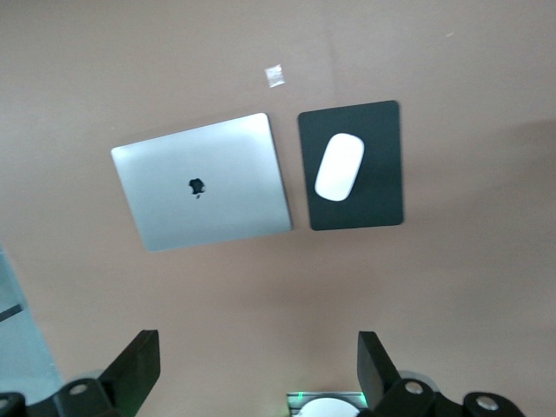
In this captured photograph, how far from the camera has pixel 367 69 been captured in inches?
20.27

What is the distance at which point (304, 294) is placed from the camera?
652mm

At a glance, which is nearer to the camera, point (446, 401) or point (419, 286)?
point (446, 401)

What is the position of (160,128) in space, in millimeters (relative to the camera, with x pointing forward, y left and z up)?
(598, 215, 150)

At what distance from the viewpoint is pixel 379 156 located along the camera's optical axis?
55.1 cm

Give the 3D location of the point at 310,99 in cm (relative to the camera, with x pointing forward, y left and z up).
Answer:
(54.2, -4.8, 18.2)

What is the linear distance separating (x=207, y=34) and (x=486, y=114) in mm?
453

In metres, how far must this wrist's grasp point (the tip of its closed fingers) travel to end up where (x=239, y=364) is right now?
0.636

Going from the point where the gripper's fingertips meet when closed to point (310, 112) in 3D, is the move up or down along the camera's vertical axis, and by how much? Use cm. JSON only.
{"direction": "up", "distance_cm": 22.5}

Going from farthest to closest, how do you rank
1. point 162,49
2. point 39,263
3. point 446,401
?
1. point 39,263
2. point 162,49
3. point 446,401

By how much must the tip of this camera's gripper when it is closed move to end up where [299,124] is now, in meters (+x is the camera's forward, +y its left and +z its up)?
(0.393, -0.041, 0.207)

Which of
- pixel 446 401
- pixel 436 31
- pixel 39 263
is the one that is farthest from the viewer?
pixel 39 263

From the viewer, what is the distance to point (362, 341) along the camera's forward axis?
0.141 meters

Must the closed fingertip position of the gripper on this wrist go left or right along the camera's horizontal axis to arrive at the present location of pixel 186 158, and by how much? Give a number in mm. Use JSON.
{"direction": "left", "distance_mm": 156}

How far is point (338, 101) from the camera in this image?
1.757 ft

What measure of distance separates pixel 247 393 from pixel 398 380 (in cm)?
74.5

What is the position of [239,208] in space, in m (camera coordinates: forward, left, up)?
(0.607, 0.074, 0.006)

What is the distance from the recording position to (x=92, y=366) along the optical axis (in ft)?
2.667

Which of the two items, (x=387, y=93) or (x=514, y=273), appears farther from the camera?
(x=514, y=273)

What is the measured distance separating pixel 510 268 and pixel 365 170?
11.89 inches

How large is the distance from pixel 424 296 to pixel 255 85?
0.476m

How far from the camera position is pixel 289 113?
55.4cm

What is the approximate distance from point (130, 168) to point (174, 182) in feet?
0.292

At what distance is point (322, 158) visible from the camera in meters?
0.567

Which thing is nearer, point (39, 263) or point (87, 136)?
point (87, 136)

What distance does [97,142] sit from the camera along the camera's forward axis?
627mm

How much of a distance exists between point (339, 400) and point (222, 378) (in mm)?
260
